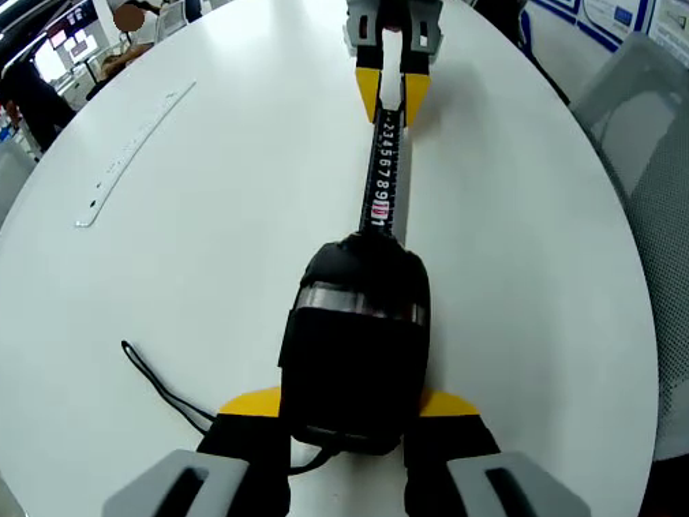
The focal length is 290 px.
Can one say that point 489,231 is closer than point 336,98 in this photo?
Yes

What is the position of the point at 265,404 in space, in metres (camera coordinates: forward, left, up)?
(0.094, 0.030, -0.053)

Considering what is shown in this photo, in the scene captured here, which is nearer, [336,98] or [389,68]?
[336,98]

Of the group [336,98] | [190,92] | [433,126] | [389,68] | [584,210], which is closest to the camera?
[584,210]

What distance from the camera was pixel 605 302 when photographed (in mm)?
150

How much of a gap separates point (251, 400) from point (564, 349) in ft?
0.604

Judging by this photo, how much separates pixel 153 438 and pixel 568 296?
308 mm

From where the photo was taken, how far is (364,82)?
20.4cm

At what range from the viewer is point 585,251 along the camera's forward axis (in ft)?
0.564

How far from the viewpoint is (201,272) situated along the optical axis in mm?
196

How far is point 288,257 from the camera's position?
195mm

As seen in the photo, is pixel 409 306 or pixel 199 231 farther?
pixel 199 231

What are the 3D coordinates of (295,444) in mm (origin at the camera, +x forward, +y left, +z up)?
(136, 29, -103)

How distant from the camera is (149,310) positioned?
7.27 inches

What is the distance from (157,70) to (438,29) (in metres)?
0.731

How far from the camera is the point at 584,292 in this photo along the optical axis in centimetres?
15.7

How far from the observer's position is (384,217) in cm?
19.0

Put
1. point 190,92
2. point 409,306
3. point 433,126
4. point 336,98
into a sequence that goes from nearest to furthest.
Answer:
point 409,306, point 433,126, point 336,98, point 190,92

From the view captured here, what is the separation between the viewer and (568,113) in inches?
10.51

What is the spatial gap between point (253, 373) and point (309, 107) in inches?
10.59

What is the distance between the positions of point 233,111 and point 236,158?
0.106 m

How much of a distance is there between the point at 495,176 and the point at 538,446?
0.210 metres

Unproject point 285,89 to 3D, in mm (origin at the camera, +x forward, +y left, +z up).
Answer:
(318, 78, 215)
